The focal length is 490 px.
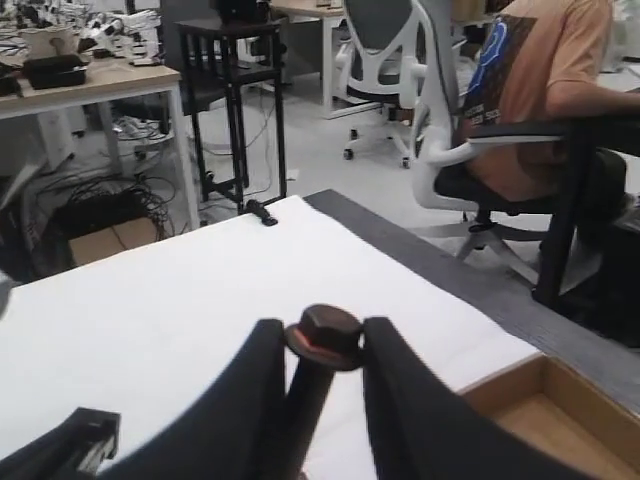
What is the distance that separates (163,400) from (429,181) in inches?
50.19

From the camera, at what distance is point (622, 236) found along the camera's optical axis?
1389 millimetres

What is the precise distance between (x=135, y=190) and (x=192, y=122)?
0.448 metres

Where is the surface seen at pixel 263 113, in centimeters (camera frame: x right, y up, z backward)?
(-42.3, 74.9, -350.5)

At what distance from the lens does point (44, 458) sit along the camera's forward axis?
0.172m

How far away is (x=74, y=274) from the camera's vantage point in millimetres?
629

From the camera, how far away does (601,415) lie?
400 millimetres

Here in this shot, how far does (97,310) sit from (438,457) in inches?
22.60

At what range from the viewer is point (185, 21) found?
217.6 cm

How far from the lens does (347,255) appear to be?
2.162 ft

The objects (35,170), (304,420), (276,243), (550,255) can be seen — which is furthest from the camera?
(35,170)

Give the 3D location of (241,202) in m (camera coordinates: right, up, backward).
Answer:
(-0.382, 0.075, -2.302)

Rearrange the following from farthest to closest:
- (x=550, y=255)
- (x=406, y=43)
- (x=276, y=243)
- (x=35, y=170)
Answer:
(x=406, y=43), (x=35, y=170), (x=550, y=255), (x=276, y=243)

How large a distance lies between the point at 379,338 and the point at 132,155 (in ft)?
10.082

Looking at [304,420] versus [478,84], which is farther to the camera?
[478,84]

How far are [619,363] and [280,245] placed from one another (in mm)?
417

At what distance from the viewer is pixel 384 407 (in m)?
0.089

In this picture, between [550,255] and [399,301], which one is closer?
[399,301]

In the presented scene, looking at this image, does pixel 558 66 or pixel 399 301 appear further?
pixel 558 66

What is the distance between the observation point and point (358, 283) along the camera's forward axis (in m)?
0.601

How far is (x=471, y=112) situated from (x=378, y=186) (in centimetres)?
114.5

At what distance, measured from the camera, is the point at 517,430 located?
16.31 inches

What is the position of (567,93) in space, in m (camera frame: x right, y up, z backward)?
(0.563, 0.287, -1.138)
